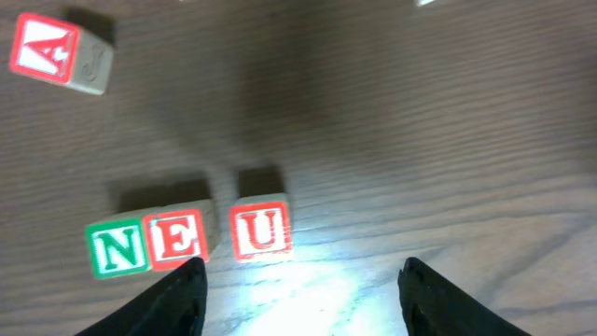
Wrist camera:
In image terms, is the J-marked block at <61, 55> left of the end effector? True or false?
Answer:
true
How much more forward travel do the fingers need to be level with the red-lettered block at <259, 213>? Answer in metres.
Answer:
0.059
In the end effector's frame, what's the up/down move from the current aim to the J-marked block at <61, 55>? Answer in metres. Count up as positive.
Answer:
0.057
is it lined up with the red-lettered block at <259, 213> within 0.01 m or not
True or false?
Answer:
false
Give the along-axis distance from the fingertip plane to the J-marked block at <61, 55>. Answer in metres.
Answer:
0.085
